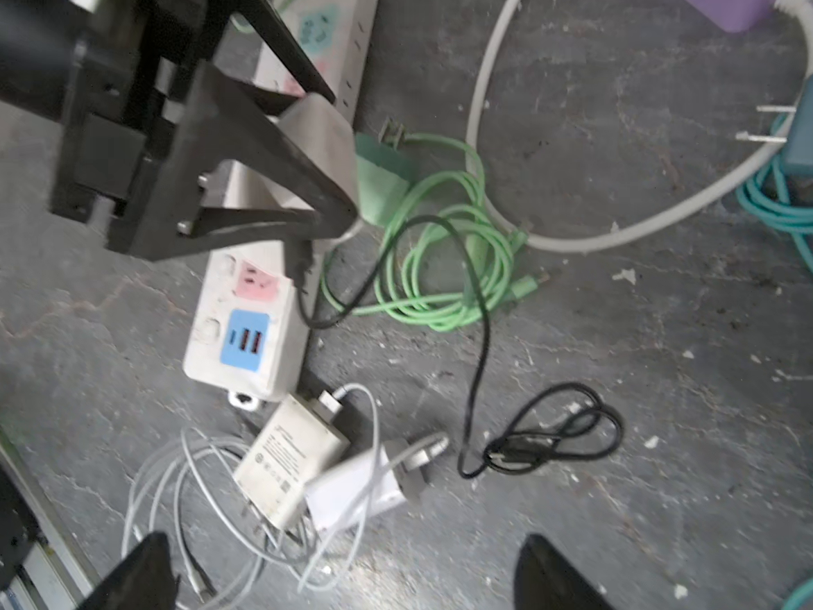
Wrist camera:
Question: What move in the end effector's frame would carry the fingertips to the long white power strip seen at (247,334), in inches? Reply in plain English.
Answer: It's 2.4 inches left, 2.8 inches down and 7.6 inches forward.

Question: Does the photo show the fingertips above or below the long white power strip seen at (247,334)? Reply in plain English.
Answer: The fingertips appear below the long white power strip seen at (247,334) in the photo.

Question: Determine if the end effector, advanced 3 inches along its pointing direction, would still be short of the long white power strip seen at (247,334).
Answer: Yes.

